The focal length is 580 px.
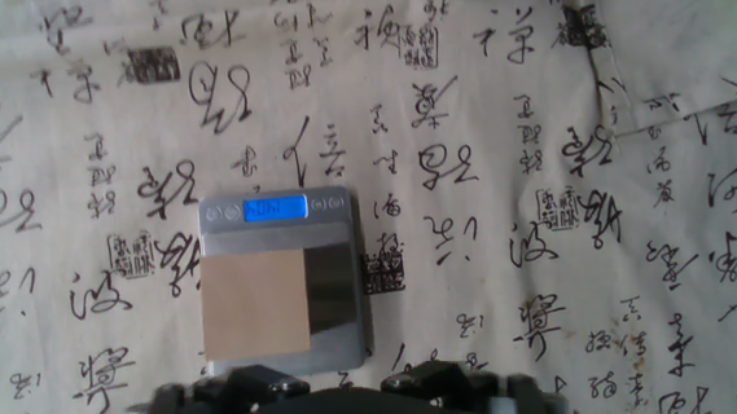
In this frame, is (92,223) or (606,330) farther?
(606,330)

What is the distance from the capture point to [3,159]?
14.13 inches

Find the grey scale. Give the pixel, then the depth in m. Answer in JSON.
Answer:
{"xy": [332, 289], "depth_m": 0.363}

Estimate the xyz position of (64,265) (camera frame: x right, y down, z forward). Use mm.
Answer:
(-187, 36, 358)

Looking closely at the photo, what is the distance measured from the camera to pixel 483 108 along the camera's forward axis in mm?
391

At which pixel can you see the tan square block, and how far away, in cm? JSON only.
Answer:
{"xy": [255, 300], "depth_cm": 30.7}

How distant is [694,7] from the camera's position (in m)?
0.41

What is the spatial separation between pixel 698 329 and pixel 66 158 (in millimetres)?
425

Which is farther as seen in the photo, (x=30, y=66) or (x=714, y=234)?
(x=714, y=234)

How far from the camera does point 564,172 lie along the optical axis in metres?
0.39

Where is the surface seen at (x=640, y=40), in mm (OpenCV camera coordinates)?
(184, -113, 402)

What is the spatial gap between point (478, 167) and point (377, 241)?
3.30 inches

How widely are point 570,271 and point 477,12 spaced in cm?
17.9

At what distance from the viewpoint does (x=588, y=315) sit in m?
0.39

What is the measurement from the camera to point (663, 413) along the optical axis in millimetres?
391

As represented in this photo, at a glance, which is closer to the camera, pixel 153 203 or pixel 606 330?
pixel 153 203

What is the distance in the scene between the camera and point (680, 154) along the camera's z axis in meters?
0.40

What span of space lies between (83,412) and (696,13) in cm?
47.5

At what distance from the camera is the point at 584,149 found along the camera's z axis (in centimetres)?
39.5
